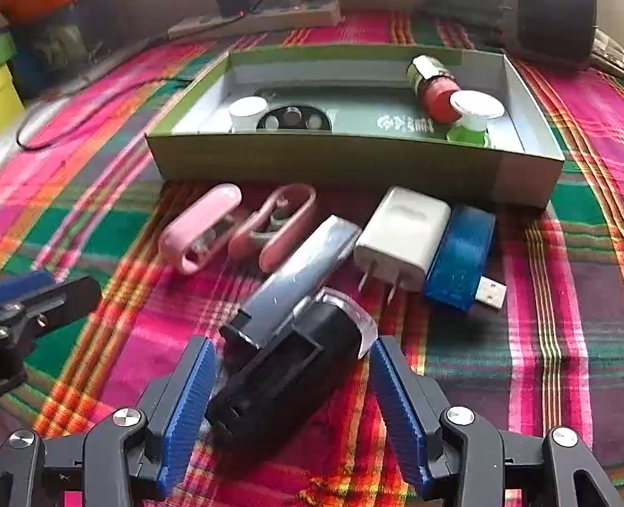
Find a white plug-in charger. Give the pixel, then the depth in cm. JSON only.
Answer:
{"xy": [404, 236], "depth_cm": 15.2}

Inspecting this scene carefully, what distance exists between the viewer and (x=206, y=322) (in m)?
0.156

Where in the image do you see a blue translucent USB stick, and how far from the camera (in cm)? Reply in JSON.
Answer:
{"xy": [461, 257], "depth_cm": 14.8}

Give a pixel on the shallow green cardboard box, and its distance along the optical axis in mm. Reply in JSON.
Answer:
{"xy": [352, 160], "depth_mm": 188}

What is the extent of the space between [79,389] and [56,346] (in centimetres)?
3.3

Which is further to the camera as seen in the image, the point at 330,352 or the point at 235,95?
the point at 235,95

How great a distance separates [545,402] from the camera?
11.6 cm

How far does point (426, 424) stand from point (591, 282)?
13.7 centimetres

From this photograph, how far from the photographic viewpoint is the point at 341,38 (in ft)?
1.277

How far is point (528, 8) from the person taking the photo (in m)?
0.284

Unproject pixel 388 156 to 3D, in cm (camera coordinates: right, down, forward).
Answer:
(3.9, -4.9, 18.0)

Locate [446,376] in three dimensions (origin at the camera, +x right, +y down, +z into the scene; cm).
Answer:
(5.2, 4.6, 13.0)

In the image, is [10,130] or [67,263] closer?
[67,263]

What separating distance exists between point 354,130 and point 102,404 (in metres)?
0.217

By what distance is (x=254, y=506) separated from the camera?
0.342 feet

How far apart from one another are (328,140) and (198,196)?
85 mm

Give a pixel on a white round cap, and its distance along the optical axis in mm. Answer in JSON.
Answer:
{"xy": [248, 112], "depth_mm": 235}

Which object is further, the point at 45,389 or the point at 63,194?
the point at 63,194

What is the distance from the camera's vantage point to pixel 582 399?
0.112 meters

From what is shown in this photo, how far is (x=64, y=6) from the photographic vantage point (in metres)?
0.386

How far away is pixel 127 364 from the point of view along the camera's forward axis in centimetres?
14.4
